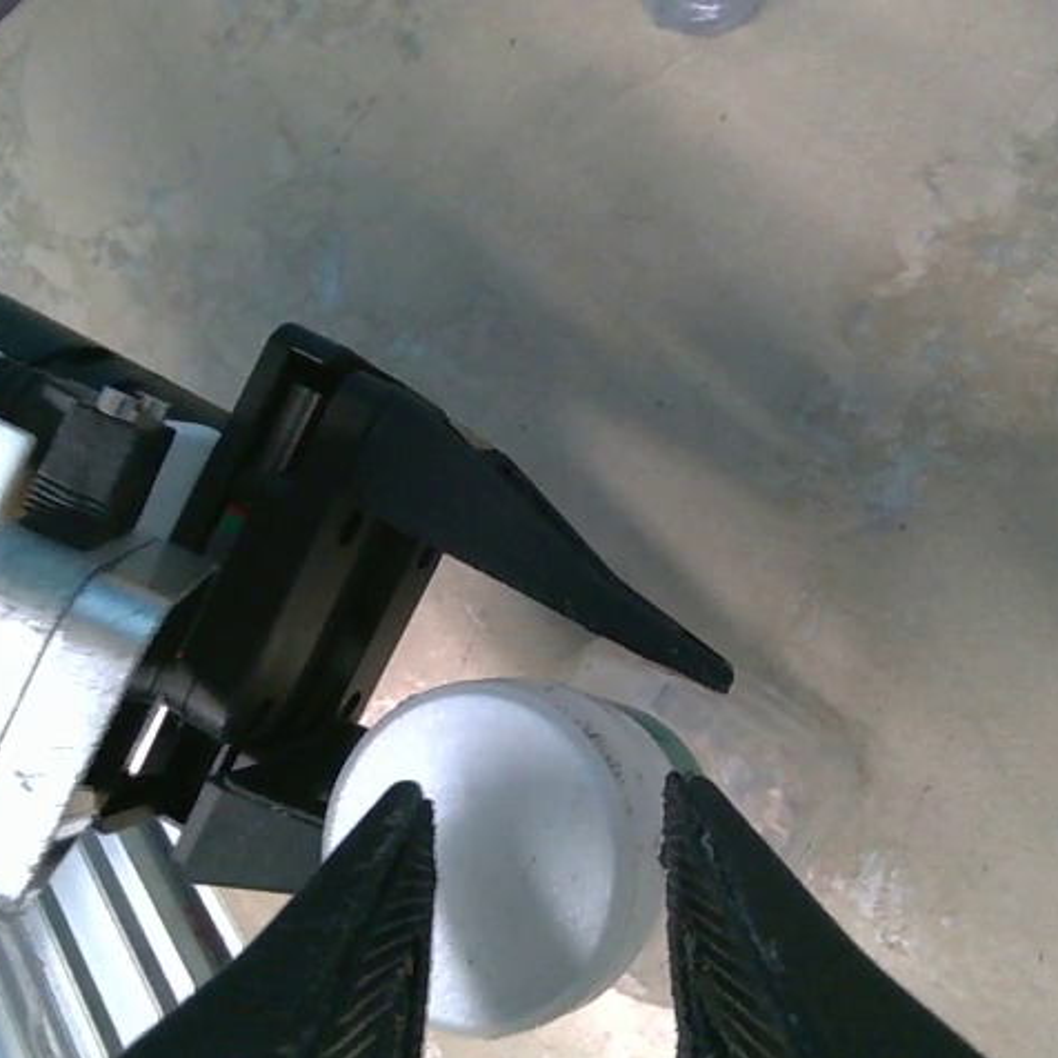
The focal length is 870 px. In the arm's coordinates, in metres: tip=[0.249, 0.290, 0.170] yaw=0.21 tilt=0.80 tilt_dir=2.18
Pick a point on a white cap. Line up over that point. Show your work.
White cap: pixel (543, 779)
Where the gripper would land: (555, 823)
Error right in the picture ≈ -0.001 m
Error up in the picture ≈ 0.005 m
Picture right, in the arm's axes = (cos(yaw), sin(yaw)) = (cos(0.21), sin(0.21)) = (0.978, 0.208)
Picture up, in the arm's axes = (-sin(yaw), cos(yaw)) = (-0.208, 0.978)
Move = error right × picture right + error up × picture up = -0.001 × (0.978, 0.208) + 0.005 × (-0.208, 0.978) = (-0.002, 0.005) m
Target = tip + move = (0.249, 0.290) + (-0.002, 0.005) = (0.247, 0.295) m
Distance to move = √((-0.002)² + 0.005²) = 0.005 m
Lined up already (within 0.02 m)? 0.005 < 0.02, so yes
